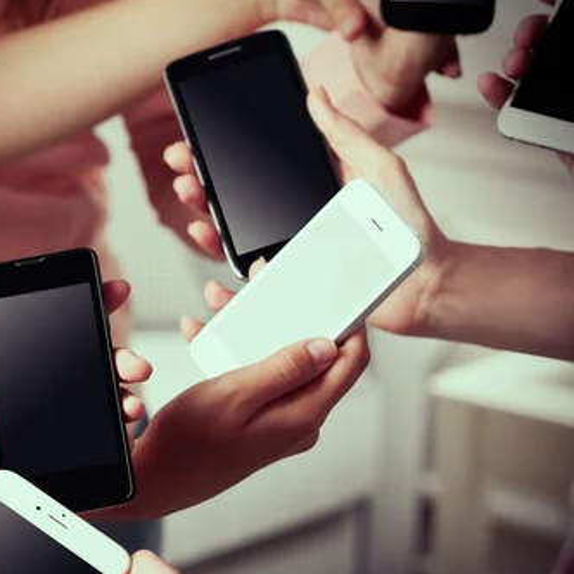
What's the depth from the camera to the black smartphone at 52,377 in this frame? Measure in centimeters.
Looks like 78.9 centimeters.
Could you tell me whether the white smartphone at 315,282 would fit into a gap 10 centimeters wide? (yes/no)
Yes.
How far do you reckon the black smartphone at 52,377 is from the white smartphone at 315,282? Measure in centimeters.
About 13.6 centimeters apart.
